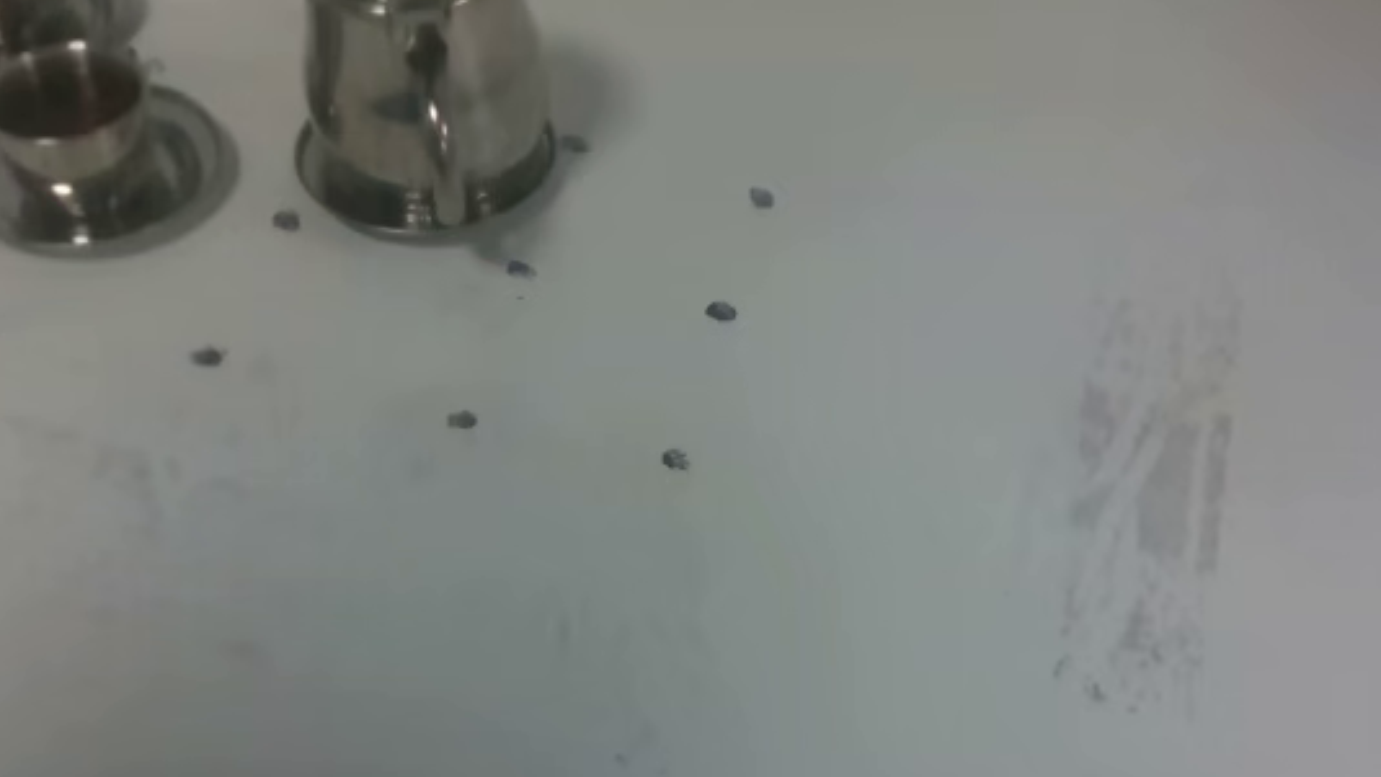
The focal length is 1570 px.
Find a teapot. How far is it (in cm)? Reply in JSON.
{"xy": [416, 68], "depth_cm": 51.7}
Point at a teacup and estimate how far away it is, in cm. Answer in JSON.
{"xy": [60, 104], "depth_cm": 53.8}
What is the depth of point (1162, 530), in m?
0.478
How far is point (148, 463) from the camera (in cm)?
48.5
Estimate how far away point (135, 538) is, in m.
0.467
